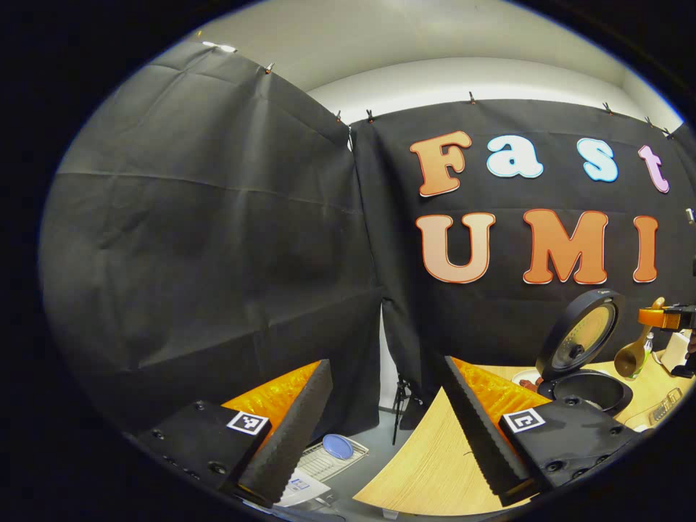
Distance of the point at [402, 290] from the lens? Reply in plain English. The distance from the camera to the point at [402, 290] is 1078 mm.
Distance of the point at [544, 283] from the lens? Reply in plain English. The distance from the camera to the point at [544, 283] is 629 mm.
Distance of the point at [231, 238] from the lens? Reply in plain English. The distance from the camera to the point at [231, 238] is 493 mm.
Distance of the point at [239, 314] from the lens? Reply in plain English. The distance from the camera to the point at [239, 314] is 482 mm.
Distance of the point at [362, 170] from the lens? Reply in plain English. The distance from the camera to the point at [362, 170] is 1083 mm.
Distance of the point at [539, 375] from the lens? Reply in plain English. The distance from the camera to the point at [539, 375] is 509 mm.
